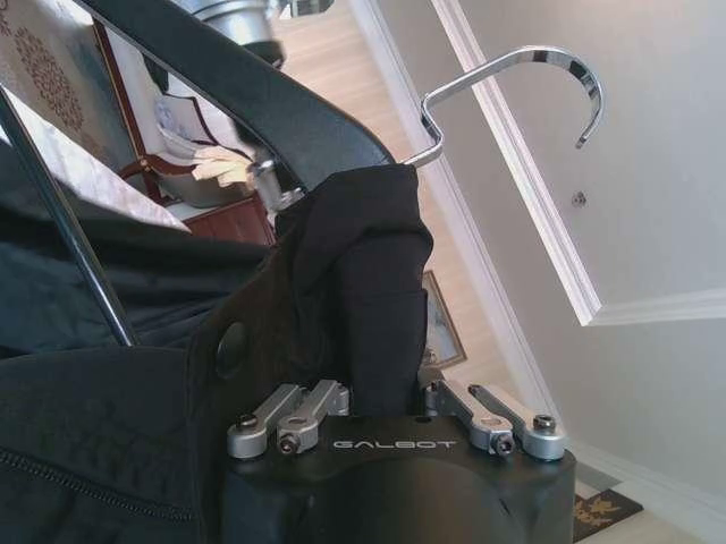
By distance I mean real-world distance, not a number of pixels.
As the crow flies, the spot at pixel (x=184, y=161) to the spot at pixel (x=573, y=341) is 9.7 ft.
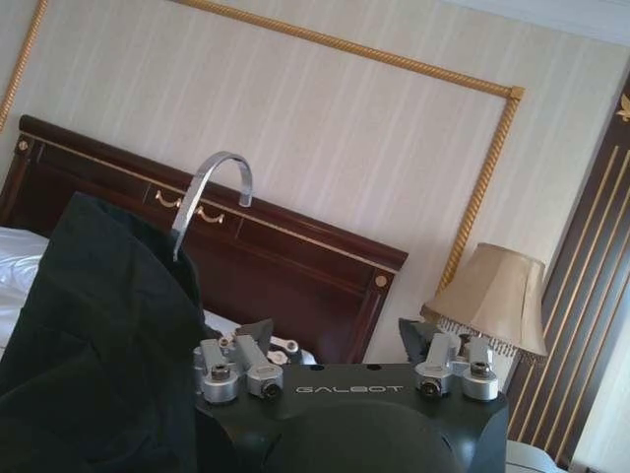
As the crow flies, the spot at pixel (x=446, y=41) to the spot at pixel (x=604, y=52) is 2.1 ft.
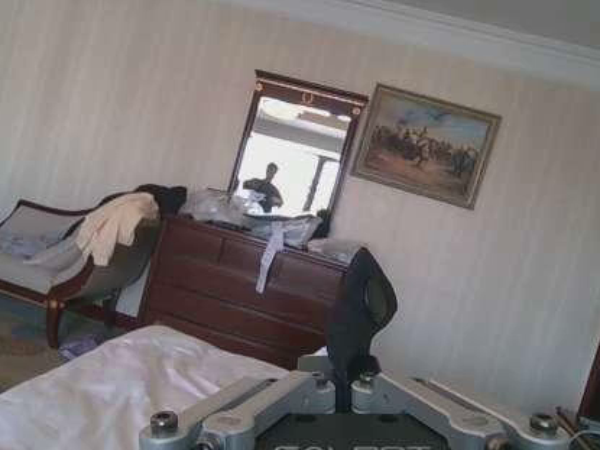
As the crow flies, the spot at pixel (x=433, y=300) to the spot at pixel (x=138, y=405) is 8.7 ft.
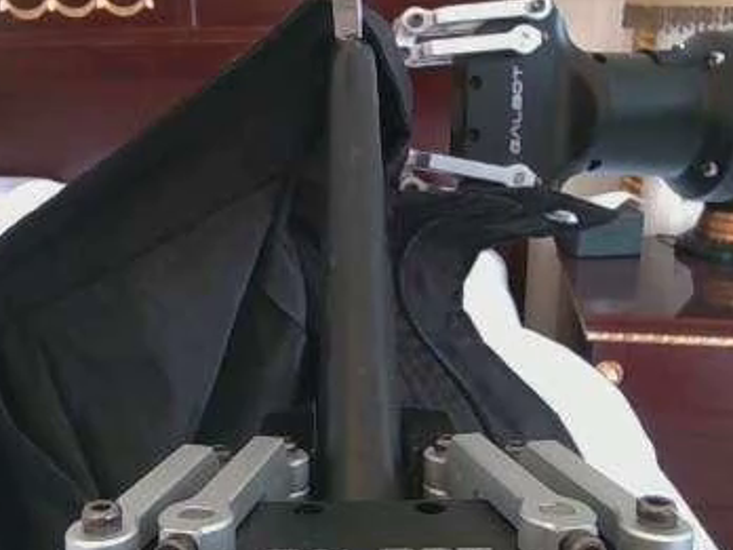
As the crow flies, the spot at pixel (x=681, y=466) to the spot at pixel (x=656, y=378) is 0.5 ft.
